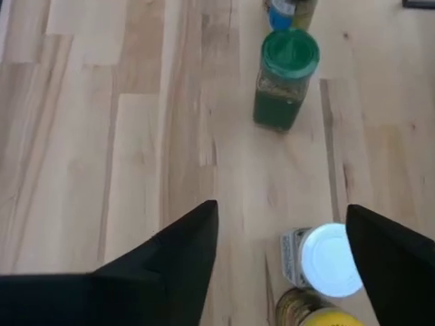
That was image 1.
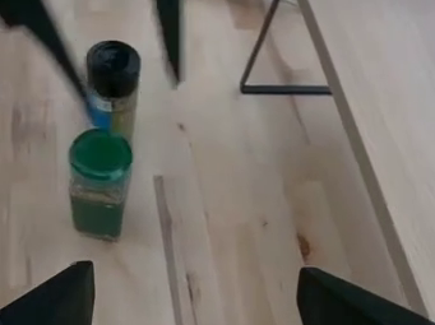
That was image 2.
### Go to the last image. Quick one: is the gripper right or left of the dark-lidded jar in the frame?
Right.

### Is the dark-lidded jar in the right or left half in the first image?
Right.

